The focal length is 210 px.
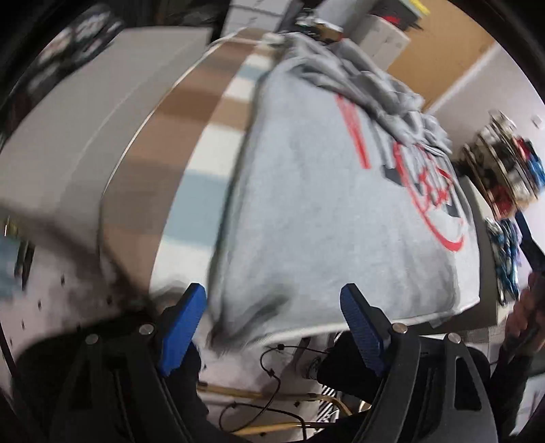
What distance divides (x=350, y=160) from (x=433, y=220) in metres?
0.174

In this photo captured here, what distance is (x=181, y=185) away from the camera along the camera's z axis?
0.152 meters

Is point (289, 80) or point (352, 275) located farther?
point (289, 80)

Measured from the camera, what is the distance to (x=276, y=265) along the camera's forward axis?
0.477ft

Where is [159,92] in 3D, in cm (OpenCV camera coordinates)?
(-11.4, -14.4, 15.4)

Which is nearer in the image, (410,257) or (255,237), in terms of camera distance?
(255,237)

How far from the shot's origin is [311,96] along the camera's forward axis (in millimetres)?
239

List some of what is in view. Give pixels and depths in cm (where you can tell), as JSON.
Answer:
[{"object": "grey box", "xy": [85, 136]}, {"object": "large grey sweatshirt", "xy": [324, 211], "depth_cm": 17.5}]

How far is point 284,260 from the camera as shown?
0.148 meters

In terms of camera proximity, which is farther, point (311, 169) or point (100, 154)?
point (311, 169)

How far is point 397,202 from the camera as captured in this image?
22.7cm

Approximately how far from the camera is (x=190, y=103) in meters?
0.185

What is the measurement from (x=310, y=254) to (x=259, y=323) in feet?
0.208

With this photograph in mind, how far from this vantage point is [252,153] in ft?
0.571

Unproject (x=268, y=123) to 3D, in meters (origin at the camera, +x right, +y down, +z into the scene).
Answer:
(-0.003, -0.113, 0.193)

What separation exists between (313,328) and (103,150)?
0.198 metres

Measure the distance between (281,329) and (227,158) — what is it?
145 mm

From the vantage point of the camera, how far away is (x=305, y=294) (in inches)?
5.63
